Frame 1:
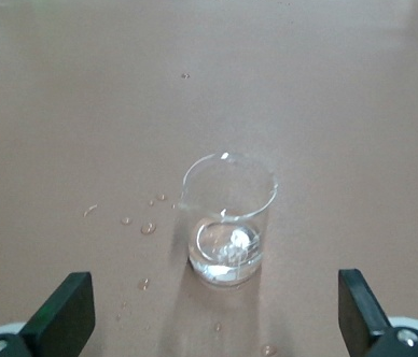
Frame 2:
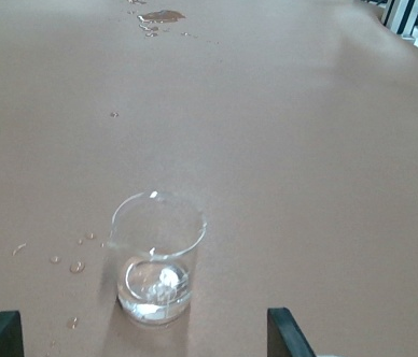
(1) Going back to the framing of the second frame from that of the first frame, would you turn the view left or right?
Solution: right
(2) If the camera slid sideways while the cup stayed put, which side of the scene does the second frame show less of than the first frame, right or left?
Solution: left
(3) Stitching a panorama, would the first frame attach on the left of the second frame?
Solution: yes
